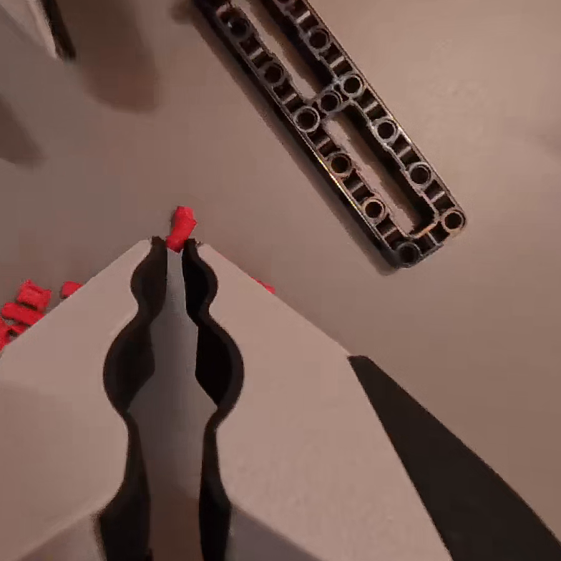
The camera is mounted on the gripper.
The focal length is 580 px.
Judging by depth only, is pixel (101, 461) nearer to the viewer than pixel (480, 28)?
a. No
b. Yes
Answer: b
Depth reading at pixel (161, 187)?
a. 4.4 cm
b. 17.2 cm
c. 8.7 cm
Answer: b
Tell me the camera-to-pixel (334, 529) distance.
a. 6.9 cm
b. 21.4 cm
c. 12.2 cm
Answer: a
